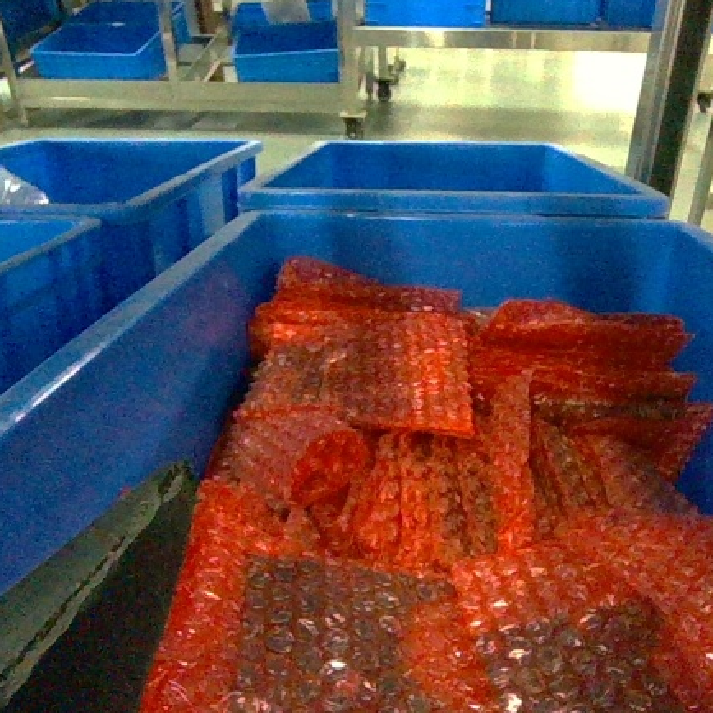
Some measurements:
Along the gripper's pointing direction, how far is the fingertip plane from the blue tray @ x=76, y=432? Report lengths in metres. 0.121m
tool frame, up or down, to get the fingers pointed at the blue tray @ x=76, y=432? Down
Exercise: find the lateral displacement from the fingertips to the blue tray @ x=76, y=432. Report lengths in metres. Left by 0.134m
